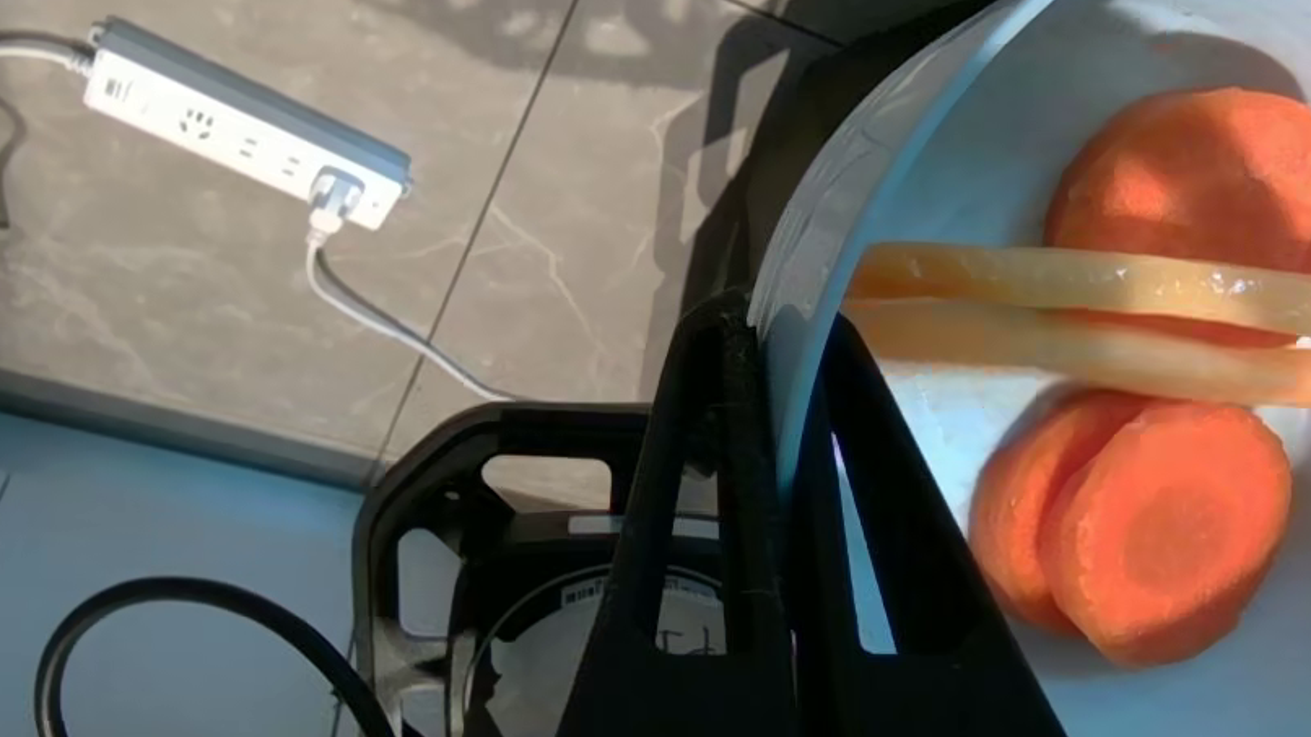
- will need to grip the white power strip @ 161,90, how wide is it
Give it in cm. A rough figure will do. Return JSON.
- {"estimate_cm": 7}
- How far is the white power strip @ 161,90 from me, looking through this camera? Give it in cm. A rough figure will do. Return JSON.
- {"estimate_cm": 73}
